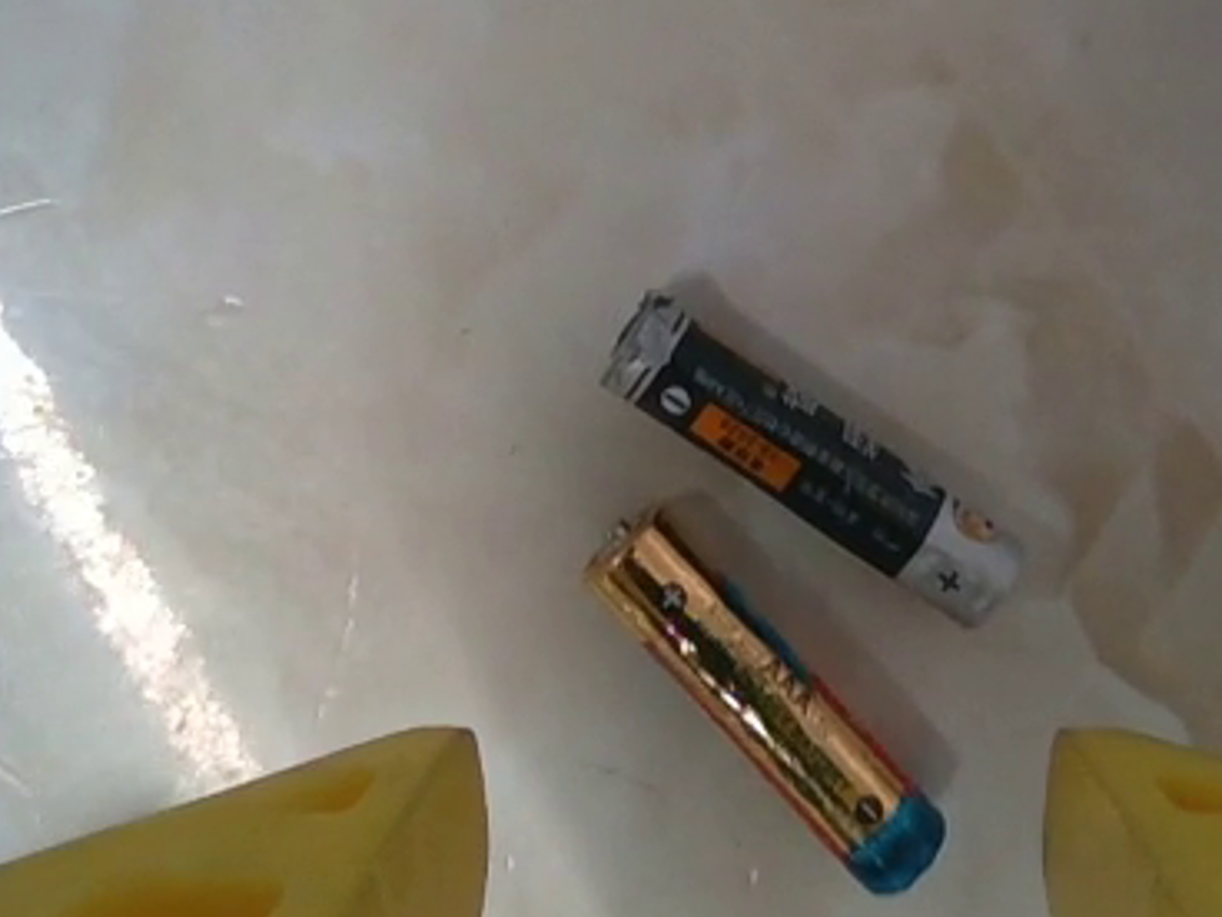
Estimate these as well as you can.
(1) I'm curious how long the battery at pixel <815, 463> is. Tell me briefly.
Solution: Around 45 millimetres long.
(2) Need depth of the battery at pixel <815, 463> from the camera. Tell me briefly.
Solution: I'd say 119 millimetres.
